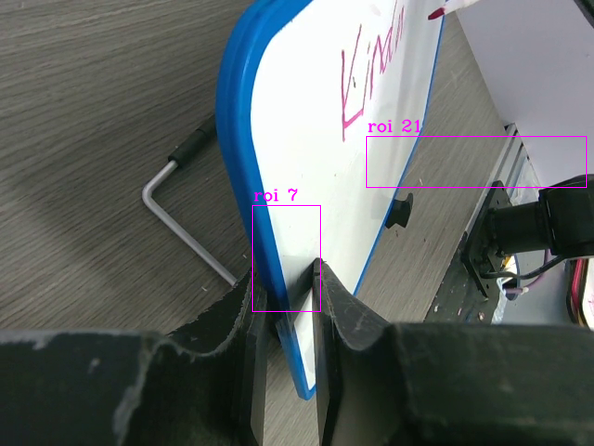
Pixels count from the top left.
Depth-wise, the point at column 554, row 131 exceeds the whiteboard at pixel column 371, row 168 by 44.7 cm.
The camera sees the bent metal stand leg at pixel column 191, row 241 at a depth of 21.0 cm.
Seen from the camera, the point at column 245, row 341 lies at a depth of 8.8 cm.
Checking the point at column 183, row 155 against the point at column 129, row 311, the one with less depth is the point at column 129, row 311.
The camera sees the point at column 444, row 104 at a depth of 49.4 cm.
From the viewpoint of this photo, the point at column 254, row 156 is 8.2 cm away.
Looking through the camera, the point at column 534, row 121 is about 65.6 cm away.
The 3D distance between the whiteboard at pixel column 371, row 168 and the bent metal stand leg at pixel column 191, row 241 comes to 11.1 cm.
